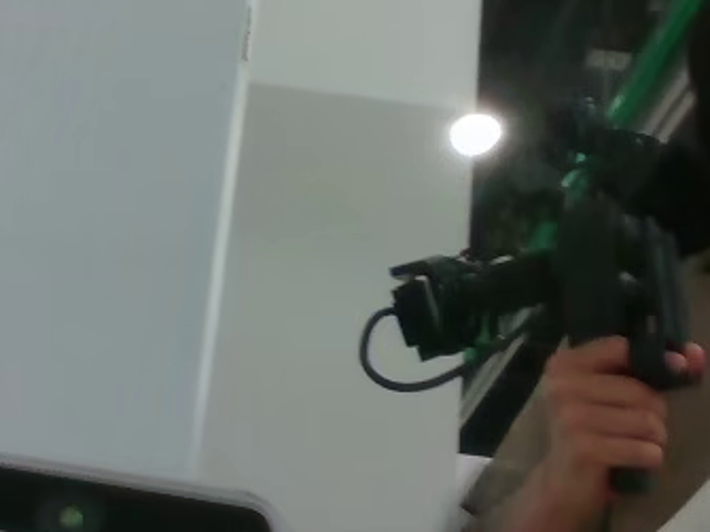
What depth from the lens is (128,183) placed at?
83.9 centimetres

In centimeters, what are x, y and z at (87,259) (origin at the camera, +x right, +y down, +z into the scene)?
(-17.1, -0.4, 81.6)

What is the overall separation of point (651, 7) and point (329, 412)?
2.782 m

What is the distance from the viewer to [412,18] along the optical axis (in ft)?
6.723

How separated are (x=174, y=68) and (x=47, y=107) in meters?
0.090

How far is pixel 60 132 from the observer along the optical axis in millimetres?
851

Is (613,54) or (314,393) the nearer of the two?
(314,393)

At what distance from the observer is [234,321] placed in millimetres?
1816

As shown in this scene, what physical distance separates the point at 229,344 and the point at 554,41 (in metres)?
2.919

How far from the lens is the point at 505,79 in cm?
468.5

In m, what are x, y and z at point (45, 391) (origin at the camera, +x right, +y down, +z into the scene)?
(-0.190, 0.077, 0.781)

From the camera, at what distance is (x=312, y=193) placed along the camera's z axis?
6.262ft

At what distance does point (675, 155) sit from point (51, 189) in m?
0.591

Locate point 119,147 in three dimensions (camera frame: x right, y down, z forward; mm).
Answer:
(-156, -79, 848)

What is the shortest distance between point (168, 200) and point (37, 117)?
11.1 centimetres

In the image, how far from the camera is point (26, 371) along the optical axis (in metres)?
0.785

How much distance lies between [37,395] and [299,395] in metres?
1.008

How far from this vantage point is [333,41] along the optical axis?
202.3 centimetres

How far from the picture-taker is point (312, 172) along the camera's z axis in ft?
6.313
